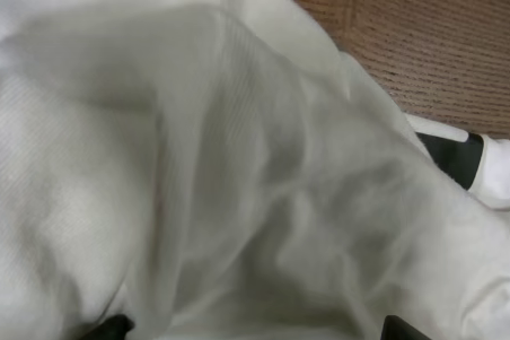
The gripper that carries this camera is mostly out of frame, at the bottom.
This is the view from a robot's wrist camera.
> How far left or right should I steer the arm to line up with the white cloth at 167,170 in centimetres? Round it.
left: 2 centimetres
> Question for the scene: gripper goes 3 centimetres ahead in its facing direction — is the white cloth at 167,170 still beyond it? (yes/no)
no
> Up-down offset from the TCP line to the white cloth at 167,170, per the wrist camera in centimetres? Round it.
up: 4 centimetres
